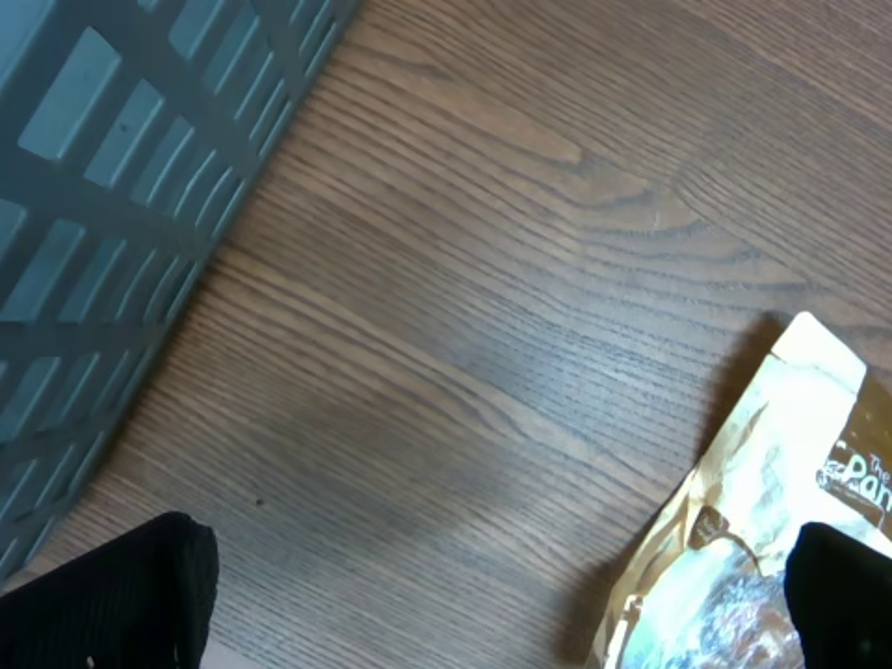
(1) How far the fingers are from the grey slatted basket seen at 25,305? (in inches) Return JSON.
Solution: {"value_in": 5.2}
